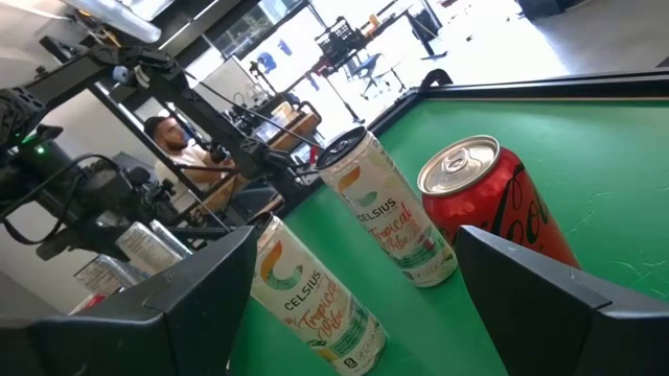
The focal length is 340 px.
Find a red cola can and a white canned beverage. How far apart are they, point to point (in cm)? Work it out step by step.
Red cola can: at (477, 187), depth ≈ 19.2 cm
White canned beverage: at (359, 171), depth ≈ 27.1 cm
Gap across the image ≈ 6.3 cm
Depth gap = 27.1 - 19.2 = 7.9 cm
Straight-line distance = √(gap across the image² + depth gap²) = √(6.3² + 7.9²) = 10.1 cm
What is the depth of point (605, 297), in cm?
6.2
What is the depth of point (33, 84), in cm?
47.4
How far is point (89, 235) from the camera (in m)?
0.47
